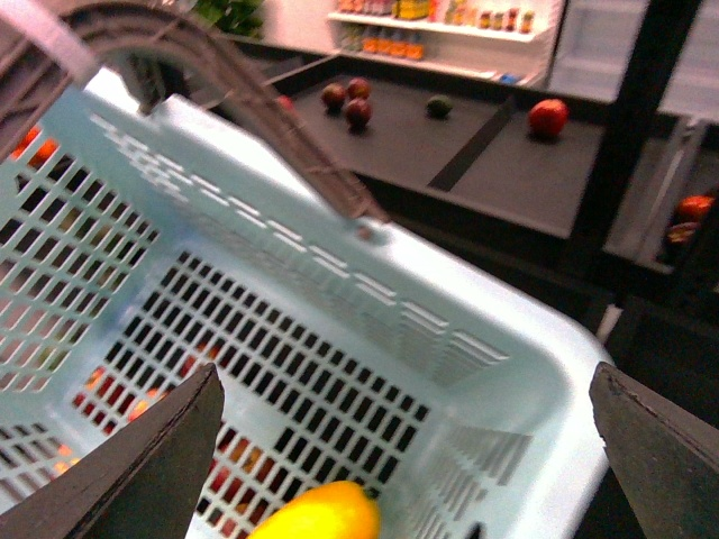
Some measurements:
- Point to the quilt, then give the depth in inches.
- Not visible
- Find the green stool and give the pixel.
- No green stool in view
